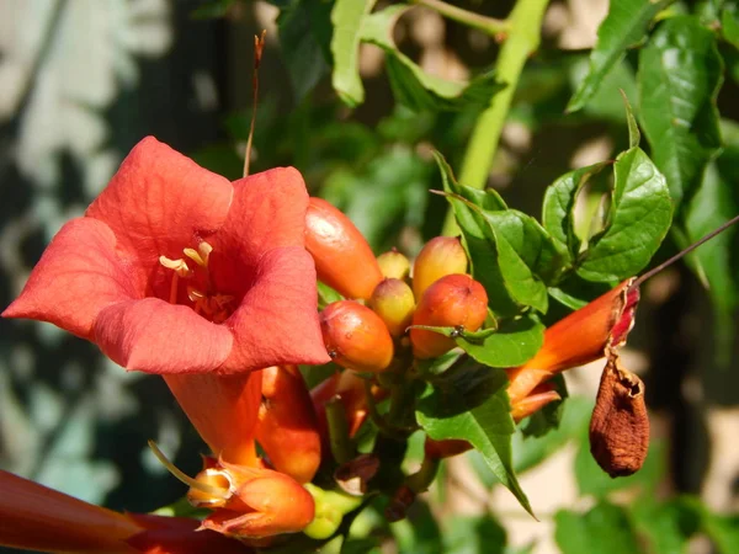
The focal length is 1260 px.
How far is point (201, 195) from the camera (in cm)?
20.6
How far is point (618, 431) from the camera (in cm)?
19.5
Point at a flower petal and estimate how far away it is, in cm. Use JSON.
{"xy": [160, 203], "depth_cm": 20.6}
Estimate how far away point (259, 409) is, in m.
0.215
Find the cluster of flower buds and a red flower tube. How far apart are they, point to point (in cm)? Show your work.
Cluster of flower buds: at (389, 294), depth ~ 21.1 cm
Red flower tube: at (578, 339), depth ~ 20.7 cm
Gap in the image plane ~ 3.2 cm
Depth gap = 21.1 - 20.7 = 0.4 cm
Distance = sqrt(gap in the image plane**2 + depth gap**2) = sqrt(3.2**2 + 0.4**2) = 3.2 cm
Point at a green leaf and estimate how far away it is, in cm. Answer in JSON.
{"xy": [681, 102], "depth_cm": 23.5}
